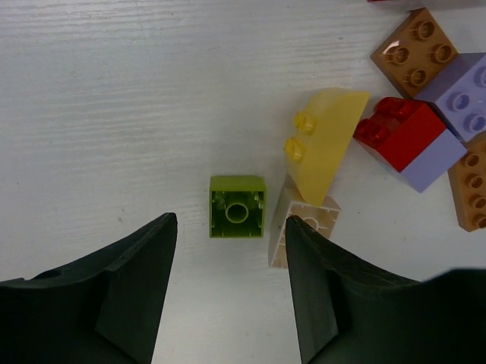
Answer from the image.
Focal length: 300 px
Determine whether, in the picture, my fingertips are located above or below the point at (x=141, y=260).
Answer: Above.
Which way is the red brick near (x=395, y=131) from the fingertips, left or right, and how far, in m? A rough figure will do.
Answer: Right: 0.08m.
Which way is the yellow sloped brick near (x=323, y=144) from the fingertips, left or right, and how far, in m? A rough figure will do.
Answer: Right: 0.05m.
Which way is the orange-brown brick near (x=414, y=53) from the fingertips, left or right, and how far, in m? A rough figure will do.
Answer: Right: 0.10m.
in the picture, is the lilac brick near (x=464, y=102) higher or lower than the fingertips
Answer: Higher.
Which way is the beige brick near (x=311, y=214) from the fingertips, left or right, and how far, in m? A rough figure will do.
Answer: Right: 0.05m.
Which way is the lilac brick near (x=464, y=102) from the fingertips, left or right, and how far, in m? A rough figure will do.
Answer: Right: 0.12m.
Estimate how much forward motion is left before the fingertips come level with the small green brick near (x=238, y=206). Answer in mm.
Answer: 19mm.
